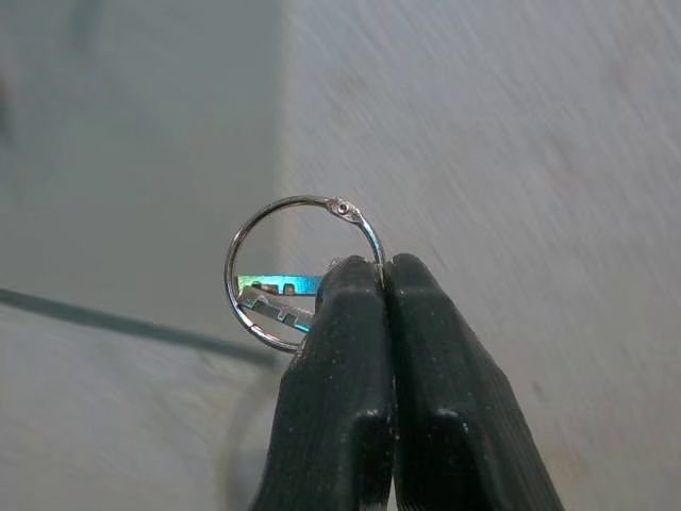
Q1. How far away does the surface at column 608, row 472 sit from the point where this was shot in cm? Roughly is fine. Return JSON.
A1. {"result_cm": 14}

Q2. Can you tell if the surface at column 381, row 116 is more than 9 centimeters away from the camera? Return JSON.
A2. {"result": true}

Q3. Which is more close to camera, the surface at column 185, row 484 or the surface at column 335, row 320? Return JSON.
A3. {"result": "surface at column 335, row 320"}

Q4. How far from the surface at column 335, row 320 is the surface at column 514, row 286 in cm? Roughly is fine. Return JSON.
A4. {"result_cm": 8}

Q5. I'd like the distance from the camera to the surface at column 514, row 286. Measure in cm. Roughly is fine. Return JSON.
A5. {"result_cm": 13}

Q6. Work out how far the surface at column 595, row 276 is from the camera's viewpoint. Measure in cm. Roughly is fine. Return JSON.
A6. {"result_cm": 13}

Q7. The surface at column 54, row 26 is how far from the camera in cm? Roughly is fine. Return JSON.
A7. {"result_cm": 14}

